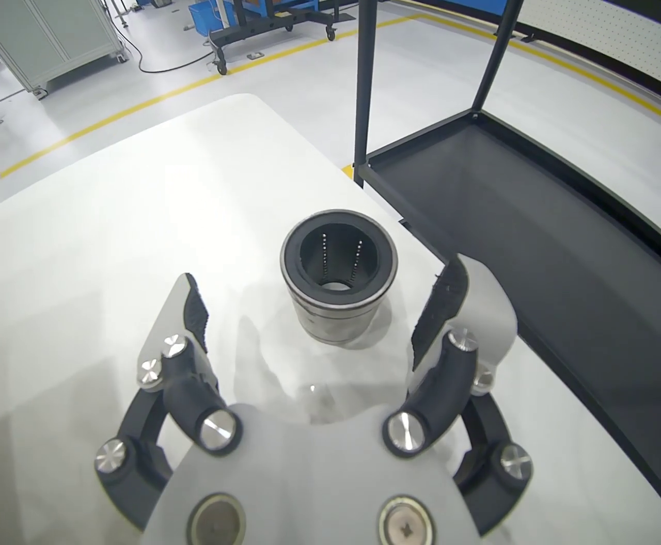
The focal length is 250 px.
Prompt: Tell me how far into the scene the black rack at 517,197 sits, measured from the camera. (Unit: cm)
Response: 45

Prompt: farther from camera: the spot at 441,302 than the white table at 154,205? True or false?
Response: False.

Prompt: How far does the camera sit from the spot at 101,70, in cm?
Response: 217

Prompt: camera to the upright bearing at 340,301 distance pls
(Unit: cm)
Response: 9

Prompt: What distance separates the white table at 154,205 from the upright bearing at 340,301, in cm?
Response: 21

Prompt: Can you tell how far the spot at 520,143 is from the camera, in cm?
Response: 51

